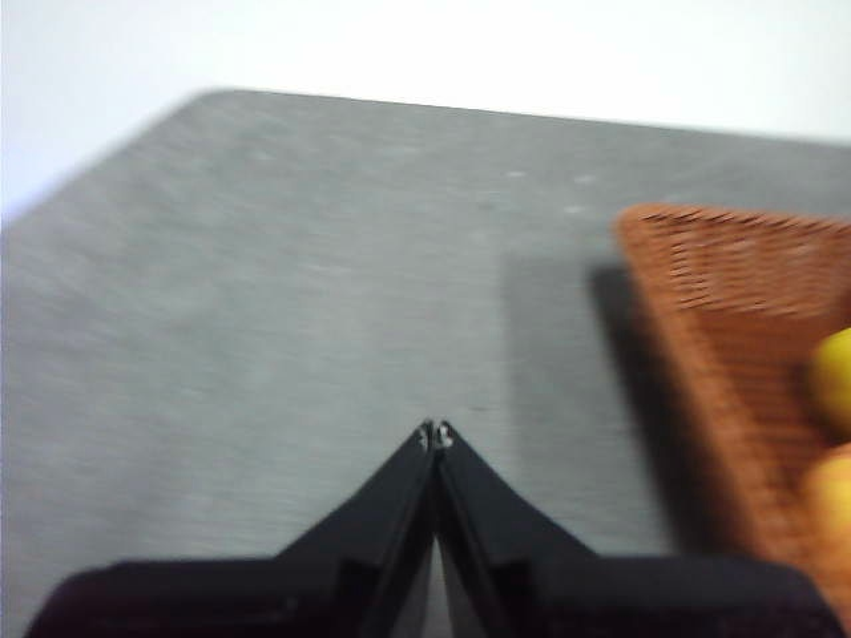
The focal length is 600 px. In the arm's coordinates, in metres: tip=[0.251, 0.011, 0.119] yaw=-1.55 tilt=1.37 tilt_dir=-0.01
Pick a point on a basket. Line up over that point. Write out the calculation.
Basket: pixel (724, 319)
Where the gripper would land: below the image
Offset right in the image ≈ 0.191 m
Offset up in the image ≈ 0.219 m
Image right, in the arm's axes = (cos(yaw), sin(yaw)) = (cos(-1.55), sin(-1.55)) = (0.021, -1.000)
Image up, in the arm's axes = (-sin(yaw), cos(yaw)) = (1.000, 0.021)
Move = offset right · image right + offset up · image up = 0.191 · (0.021, -1.000) + 0.219 · (1.000, 0.021) = (0.223, -0.186) m
New position = tip + move = (0.251, 0.011) + (0.223, -0.186) = (0.474, -0.175) m
Distance to move = √(0.223² + (-0.186)²) = 0.290 m
Already lined up (within 0.02 m)? 0.290 ≥ 0.02, so no
